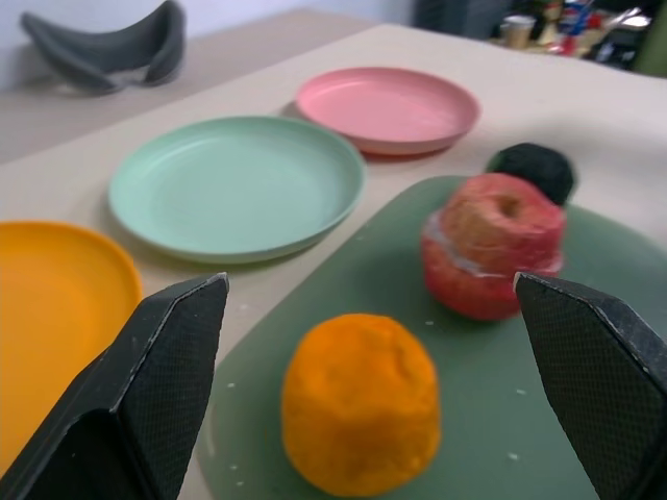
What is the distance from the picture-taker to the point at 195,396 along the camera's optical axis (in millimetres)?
78

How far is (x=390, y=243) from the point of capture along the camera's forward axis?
29.0 cm

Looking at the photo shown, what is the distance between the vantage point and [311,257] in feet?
0.92

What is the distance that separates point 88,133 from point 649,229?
20.06 inches

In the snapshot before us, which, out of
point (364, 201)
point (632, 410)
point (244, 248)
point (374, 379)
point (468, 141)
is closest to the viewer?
point (632, 410)

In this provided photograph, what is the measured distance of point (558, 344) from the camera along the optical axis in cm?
8.3

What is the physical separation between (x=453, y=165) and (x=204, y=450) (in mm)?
309

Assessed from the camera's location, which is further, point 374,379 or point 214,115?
point 214,115

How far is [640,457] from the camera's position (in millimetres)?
61

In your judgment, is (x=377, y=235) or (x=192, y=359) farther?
(x=377, y=235)

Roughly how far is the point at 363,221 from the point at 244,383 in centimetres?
15.5

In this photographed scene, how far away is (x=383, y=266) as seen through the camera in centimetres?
27.2

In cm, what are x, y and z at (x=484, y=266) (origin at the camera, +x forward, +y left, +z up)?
(20.3, -7.5, -0.7)

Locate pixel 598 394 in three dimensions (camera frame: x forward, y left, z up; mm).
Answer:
(71, -46, -25)

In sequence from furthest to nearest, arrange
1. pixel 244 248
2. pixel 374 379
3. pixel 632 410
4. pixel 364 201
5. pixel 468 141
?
pixel 468 141 > pixel 364 201 > pixel 244 248 > pixel 374 379 > pixel 632 410

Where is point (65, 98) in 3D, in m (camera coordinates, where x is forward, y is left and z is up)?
(0.474, 0.313, 0.180)

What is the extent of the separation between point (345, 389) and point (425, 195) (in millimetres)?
224

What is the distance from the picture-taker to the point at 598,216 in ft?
1.04

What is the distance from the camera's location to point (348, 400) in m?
0.14

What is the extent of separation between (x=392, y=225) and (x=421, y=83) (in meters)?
0.27

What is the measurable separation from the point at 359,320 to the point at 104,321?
15.0 cm

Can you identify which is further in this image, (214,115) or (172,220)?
(214,115)

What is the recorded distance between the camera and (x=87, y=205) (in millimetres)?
317
